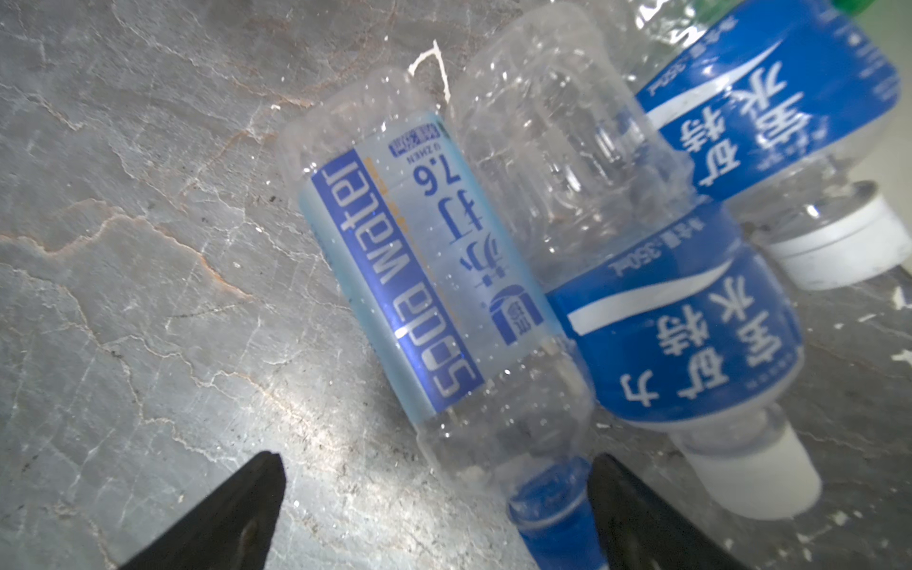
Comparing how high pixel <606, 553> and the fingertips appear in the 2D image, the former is lower.
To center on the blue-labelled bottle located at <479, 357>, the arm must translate right.
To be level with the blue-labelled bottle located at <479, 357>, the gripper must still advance 0.4 in.
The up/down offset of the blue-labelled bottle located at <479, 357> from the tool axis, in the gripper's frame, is 1.2 in up.
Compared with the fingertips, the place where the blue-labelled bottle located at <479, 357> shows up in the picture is higher.
